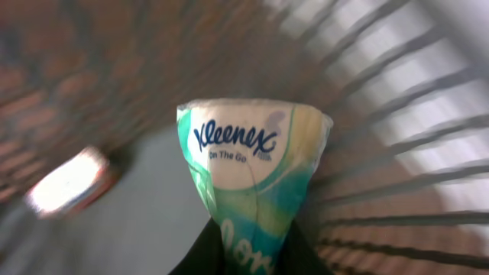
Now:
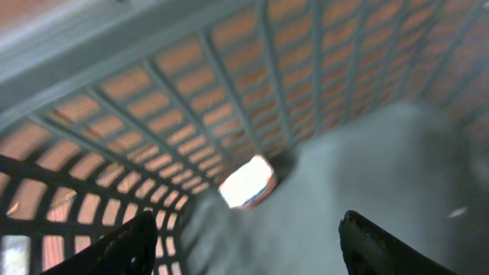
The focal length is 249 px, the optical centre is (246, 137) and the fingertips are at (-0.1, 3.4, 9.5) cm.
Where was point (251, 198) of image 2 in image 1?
[77, 198]
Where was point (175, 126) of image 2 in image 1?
out of view
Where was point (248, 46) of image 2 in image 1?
[53, 26]
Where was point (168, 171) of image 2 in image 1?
out of view
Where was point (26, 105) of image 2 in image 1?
out of view
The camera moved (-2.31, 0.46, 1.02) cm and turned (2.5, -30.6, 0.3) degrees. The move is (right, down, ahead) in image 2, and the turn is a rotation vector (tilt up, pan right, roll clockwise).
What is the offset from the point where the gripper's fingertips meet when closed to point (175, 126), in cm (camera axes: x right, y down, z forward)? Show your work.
Match in image 1: out of view, so can't triangulate
Estimated depth ≈ 19.8 cm
Right of the camera = (x - centre x) · depth / focal length = (175 - 246) · 19.8 / 249 = -5.6 cm
Down from the camera = (y - centre y) · depth / focal length = (126 - 137) · 19.8 / 249 = -0.9 cm
From the fingertips = (right, down, depth) - fingertips = (-5.6, -0.9, 19.8) - (-0.1, 3.4, 9.5) = (-5.5, -4.3, 10.3) cm
Between the fingers? no
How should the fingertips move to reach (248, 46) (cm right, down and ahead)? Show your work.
Match in image 1: (53, 26)
Lens distortion: small
With the camera's turn undone = (53, 26) rotated by (-2.5, 30.6, -0.3) degrees = (216, 60)
Parallax in x = 216 - 248 = -32 px
Pixels from centre = 216 - 246 = -30 px
Depth = (focal length · move right - pixels from centre · move ahead) / parallax = (249 · (-2.31) - (-30) · 1.02) / (-32) = (-575.19 - (-30.6)) / (-32) = -544.59 / (-32) = 17.0 cm
Right of the camera = (x - centre x) · depth / focal length = (248 - 246) · 17.0 / 249 = 0.1 cm
Down from the camera = (y - centre y) · depth / focal length = (46 - 137) · 17.0 / 249 = -6.2 cm
From the fingertips = (right, down, depth) - fingertips = (0.1, -6.2, 17.0) - (-0.1, 3.4, 9.5) = (0.2, -9.6, 7.5) cm
Between the fingers? no
